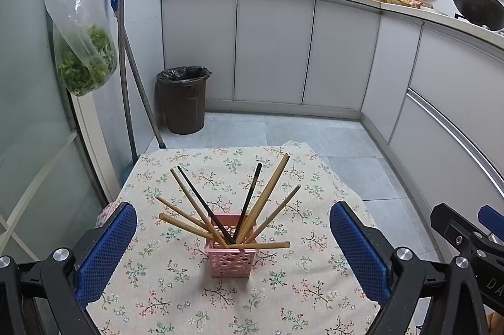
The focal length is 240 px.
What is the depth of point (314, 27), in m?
1.13
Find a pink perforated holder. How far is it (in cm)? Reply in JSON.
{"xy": [224, 261], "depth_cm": 34.2}
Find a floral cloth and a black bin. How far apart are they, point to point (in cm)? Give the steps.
Floral cloth: at (284, 326), depth ≈ 29.3 cm
Black bin: at (181, 85), depth ≈ 108.5 cm
Offset across the image ≈ 64.5 cm
Depth offset = 108.5 - 29.3 = 79.2 cm
Total distance = √(offset across the image² + depth offset²) = √(64.5² + 79.2²) = 102.1 cm
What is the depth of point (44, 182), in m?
0.33
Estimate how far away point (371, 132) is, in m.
1.25
